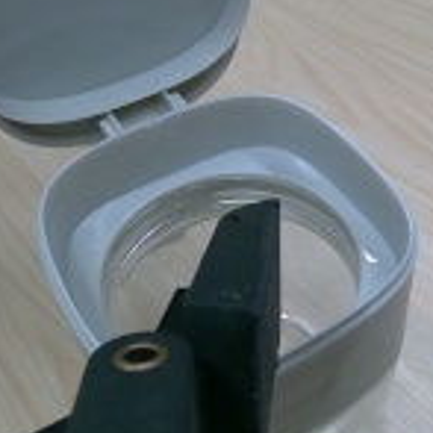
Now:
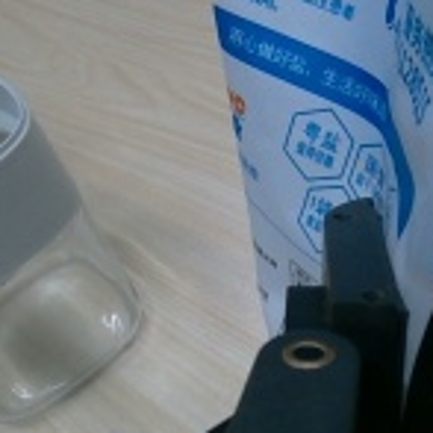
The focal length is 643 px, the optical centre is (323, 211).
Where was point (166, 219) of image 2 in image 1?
hidden
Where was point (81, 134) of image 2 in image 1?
hidden
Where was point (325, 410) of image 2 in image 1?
on the gripper
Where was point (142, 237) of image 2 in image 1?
hidden
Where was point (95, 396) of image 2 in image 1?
out of view
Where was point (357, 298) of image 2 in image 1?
on the gripper
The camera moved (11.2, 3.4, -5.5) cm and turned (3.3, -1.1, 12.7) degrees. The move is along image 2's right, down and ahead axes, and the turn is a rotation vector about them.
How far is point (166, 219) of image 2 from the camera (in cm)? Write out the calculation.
Same point in image 1: hidden, so can't triangulate
Estimated depth ≈ 30.4 cm
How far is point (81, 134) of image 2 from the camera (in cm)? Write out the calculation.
Same point in image 1: hidden, so can't triangulate
Estimated depth ≈ 36.4 cm
